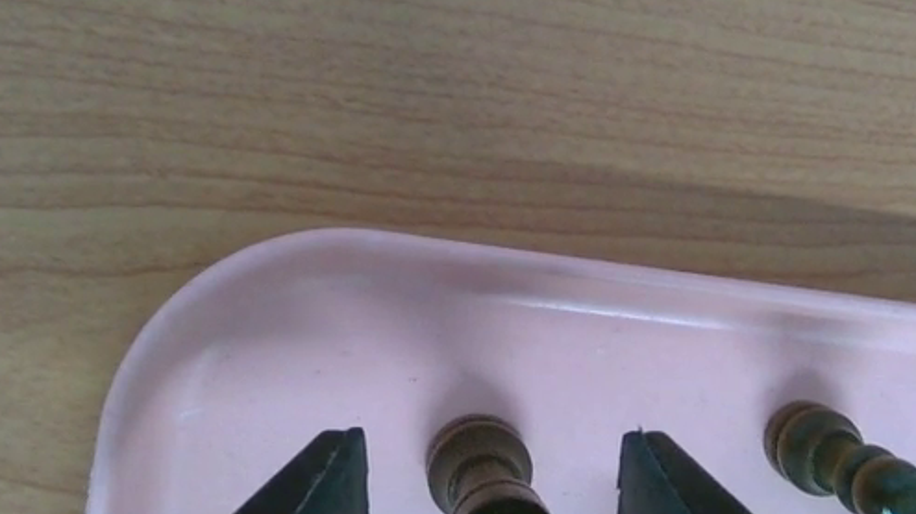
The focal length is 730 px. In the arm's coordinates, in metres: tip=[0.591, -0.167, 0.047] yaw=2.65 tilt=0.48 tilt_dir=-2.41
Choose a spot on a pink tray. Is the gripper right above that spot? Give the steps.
Pink tray: at (389, 333)
Going straight down, the gripper lands at: (496, 476)
Error right in the picture ≈ -0.013 m
Error up in the picture ≈ 0.016 m
Picture right, in the arm's axes = (cos(yaw), sin(yaw)) = (cos(2.65), sin(2.65)) = (-0.882, 0.472)
Picture up, in the arm's axes = (-sin(yaw), cos(yaw)) = (-0.472, -0.882)
Move = error right × picture right + error up × picture up = -0.013 × (-0.882, 0.472) + 0.016 × (-0.472, -0.882) = (0.004, -0.020) m
New position = tip + move = (0.591, -0.167) + (0.004, -0.020) = (0.595, -0.187) m
Length of the move = √(0.004² + (-0.020)²) = 0.02040 m
Lined up (within 0.02 m)? 0.02040 ≥ 0.02, so no
